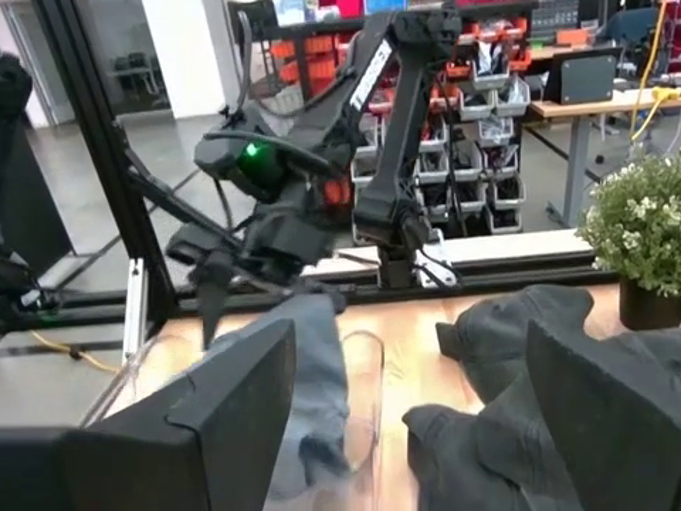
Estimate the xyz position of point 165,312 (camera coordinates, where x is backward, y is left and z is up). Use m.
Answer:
(-0.707, 0.266, -0.088)

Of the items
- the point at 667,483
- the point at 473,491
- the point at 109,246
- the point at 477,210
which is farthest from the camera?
the point at 109,246

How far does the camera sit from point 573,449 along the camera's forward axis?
0.08 m

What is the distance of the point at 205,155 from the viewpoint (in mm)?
427

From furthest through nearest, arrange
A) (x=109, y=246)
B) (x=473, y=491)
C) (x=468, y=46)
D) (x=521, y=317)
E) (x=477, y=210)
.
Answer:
(x=109, y=246)
(x=477, y=210)
(x=468, y=46)
(x=521, y=317)
(x=473, y=491)

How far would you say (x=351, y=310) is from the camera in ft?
2.22

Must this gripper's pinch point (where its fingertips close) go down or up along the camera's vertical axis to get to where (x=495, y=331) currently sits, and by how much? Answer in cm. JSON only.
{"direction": "down", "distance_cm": 6.6}

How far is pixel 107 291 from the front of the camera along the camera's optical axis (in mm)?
786

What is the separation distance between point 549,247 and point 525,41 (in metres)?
1.70

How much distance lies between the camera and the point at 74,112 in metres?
0.57

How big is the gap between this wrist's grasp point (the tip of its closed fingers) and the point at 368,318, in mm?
547

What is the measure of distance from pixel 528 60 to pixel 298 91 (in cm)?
128.6

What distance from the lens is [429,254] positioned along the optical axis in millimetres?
730

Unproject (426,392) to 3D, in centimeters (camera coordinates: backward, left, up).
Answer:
(-51.0, -9.8, -15.5)

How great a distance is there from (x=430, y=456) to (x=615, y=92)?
2333 mm

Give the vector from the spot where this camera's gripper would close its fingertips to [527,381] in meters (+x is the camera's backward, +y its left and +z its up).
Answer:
(-0.248, -0.133, -0.081)

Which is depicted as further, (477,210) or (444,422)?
(477,210)

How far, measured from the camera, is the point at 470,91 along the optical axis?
6.903ft

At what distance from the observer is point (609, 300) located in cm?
60.6

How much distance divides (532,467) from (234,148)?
0.36 metres

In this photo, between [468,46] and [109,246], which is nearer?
[468,46]

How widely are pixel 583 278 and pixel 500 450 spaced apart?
395mm

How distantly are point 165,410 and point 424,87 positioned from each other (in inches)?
24.32

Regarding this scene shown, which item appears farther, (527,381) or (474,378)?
(474,378)

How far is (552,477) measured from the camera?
313mm

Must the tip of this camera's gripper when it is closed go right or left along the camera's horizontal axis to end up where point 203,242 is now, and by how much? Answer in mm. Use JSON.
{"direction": "left", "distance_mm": 138}

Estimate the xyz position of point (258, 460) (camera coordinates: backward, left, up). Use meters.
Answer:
(-0.081, 0.014, -0.036)
